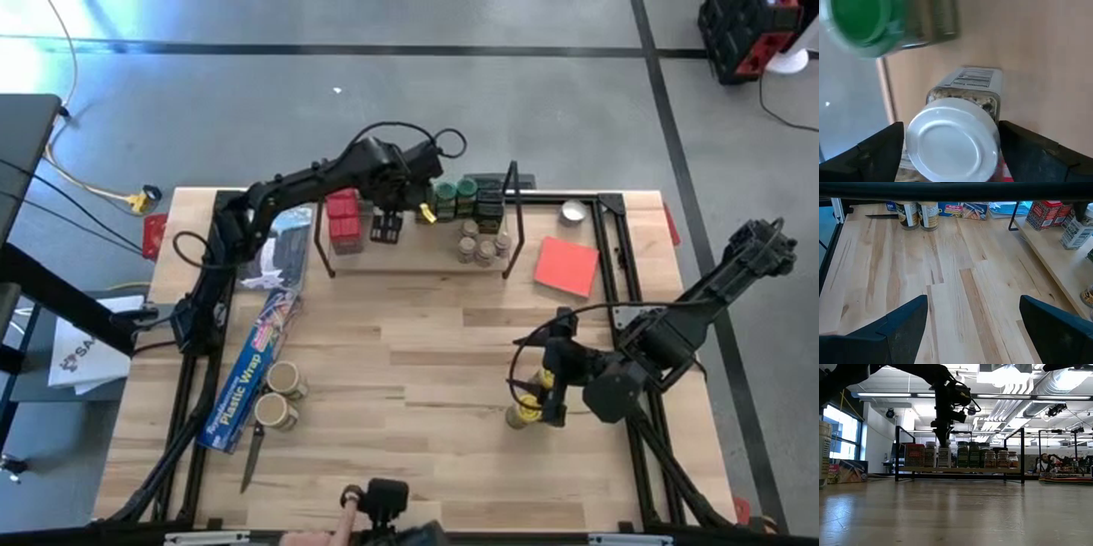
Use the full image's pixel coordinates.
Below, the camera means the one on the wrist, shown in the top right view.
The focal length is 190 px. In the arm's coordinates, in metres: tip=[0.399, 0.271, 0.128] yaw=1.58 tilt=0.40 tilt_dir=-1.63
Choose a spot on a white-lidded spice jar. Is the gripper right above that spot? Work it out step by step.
White-lidded spice jar: at (951, 144)
Spot straight below the gripper: (952, 129)
Gap right in the picture: about 0.008 m
Gap up in the picture: about 0.006 m (measured in the arm's xy plane; from this camera angle, the point appears below the landing spot)
Picture right, in the arm's axes = (cos(yaw), sin(yaw)) = (cos(1.58), sin(1.58)) = (-0.009, 1.000)
Picture up, in the arm's axes = (-sin(yaw), cos(yaw)) = (-1.000, -0.009)
Move = gap right * picture right + gap up * picture up = 0.008 * (-0.009, 1.000) + 0.006 * (-1.000, -0.009) = (-0.006, 0.008) m
Goal = tip + move = (0.399, 0.271) + (-0.006, 0.008) = (0.393, 0.279) m
Distance to move = sqrt((-0.006)^2 + 0.008^2) = 0.010 m
Lined up (within 0.02 m)? 0.010 < 0.02, so yes
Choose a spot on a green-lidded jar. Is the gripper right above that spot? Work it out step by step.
Green-lidded jar: at (863, 15)
Spot straight below the gripper: (952, 129)
Gap right in the picture: about -0.029 m
Gap up in the picture: about 0.059 m
Picture right, in the arm's axes = (cos(yaw), sin(yaw)) = (cos(1.58), sin(1.58)) = (-0.009, 1.000)
Picture up, in the arm's axes = (-sin(yaw), cos(yaw)) = (-1.000, -0.009)
Move = gap right * picture right + gap up * picture up = -0.029 * (-0.009, 1.000) + 0.059 * (-1.000, -0.009) = (-0.059, -0.030) m
Goal = tip + move = (0.399, 0.271) + (-0.059, -0.030) = (0.340, 0.241) m
Distance to move = sqrt((-0.059)^2 + (-0.030)^2) = 0.066 m
Lined up (within 0.02 m)? 0.066 >= 0.02, so no
